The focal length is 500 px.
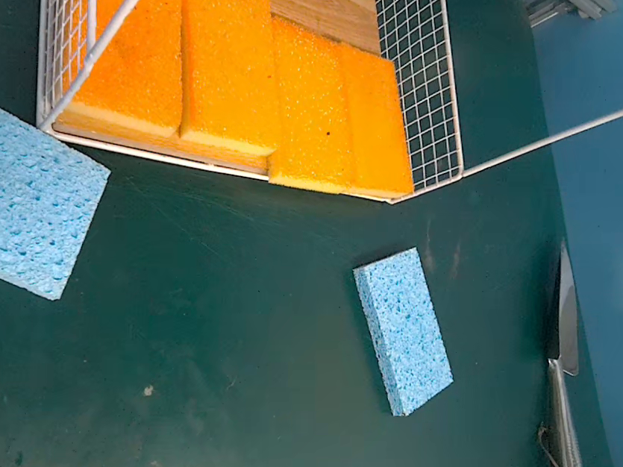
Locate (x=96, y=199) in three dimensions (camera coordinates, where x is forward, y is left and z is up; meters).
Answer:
(0.269, 0.118, 0.017)

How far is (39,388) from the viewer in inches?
9.91

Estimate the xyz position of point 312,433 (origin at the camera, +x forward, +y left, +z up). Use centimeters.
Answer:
(36.3, 0.0, -13.4)

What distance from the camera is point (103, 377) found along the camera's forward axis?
273 millimetres

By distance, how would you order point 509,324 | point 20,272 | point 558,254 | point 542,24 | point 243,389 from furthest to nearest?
1. point 542,24
2. point 558,254
3. point 509,324
4. point 243,389
5. point 20,272

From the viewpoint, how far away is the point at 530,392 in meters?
0.57

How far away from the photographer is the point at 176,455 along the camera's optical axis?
0.29 meters

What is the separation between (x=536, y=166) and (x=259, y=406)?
0.51m

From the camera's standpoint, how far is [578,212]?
2.391 feet

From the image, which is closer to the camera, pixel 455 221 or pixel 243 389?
pixel 243 389

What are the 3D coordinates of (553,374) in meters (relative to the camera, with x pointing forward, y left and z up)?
(0.589, -0.273, -0.149)

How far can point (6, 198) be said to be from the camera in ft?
0.79

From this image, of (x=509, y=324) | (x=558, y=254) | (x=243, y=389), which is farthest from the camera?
(x=558, y=254)

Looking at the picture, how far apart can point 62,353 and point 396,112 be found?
1.013 ft

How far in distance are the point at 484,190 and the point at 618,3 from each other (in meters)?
0.34

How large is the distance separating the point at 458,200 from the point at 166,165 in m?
0.33

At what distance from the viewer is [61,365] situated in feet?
0.85

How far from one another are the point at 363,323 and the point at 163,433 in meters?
0.18

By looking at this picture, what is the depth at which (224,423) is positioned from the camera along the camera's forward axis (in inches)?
12.49

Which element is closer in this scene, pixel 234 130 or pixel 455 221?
pixel 234 130

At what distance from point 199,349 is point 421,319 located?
0.21m

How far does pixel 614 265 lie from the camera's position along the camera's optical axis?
0.70 m

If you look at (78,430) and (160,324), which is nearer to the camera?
(78,430)
